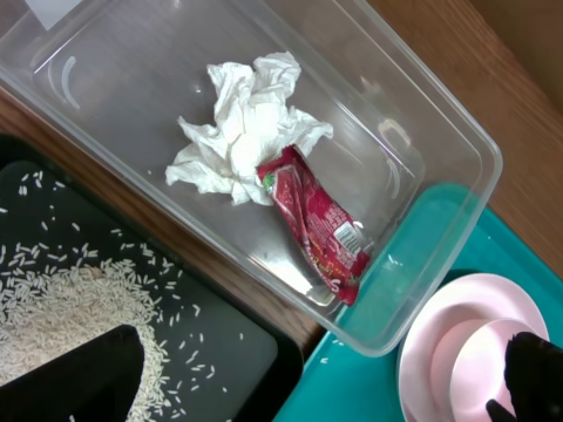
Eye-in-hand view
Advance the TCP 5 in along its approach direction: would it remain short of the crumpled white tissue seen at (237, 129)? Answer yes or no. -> Yes.
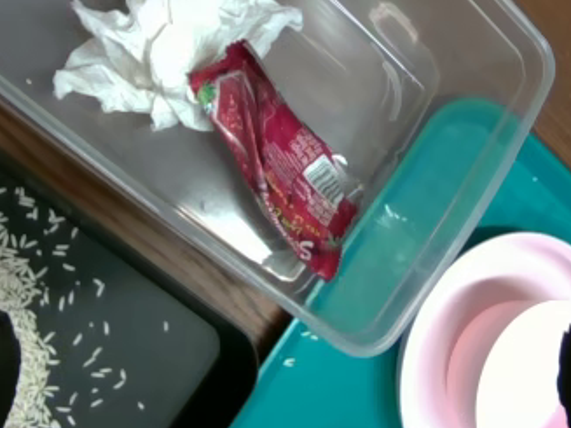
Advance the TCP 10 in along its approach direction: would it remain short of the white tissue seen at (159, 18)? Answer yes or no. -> No.
